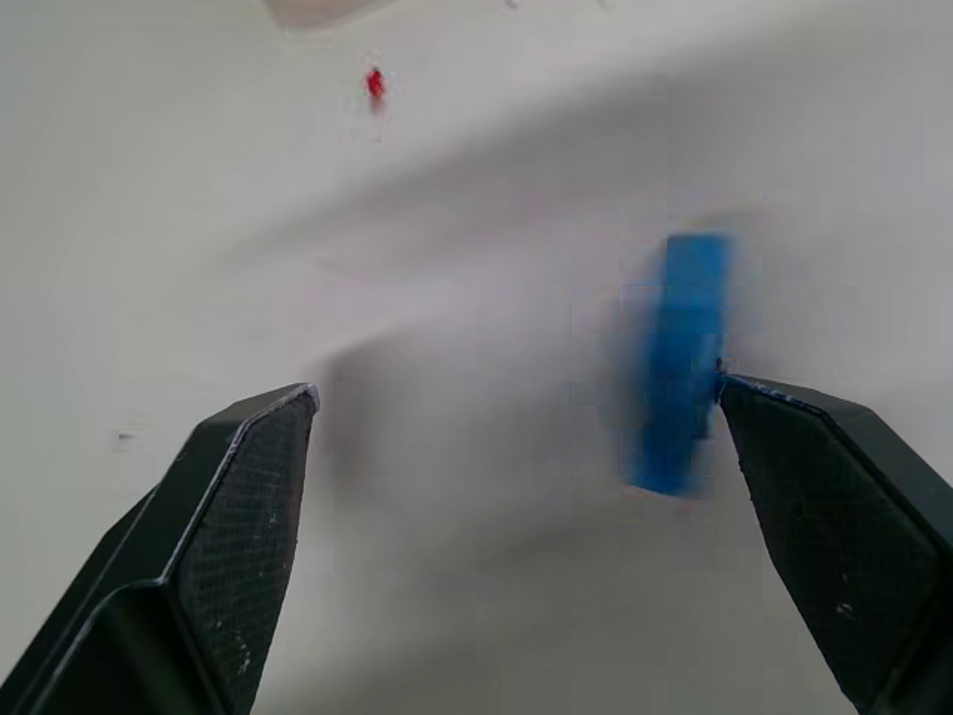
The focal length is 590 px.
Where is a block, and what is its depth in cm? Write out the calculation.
Position in the image: (679, 365)
Edge pixels: (653, 492), (705, 234)
Apparent size = sqrt((705 - 653)^2 + (492 - 234)^2) = 263 px
Physical size ≈ 4.9 cm
Distance = focal length * physical size / apparent size = 590 * 4.9 / 263 = 11.0 cm
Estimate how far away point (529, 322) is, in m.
0.114
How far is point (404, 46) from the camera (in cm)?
12.7
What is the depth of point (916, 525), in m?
0.059
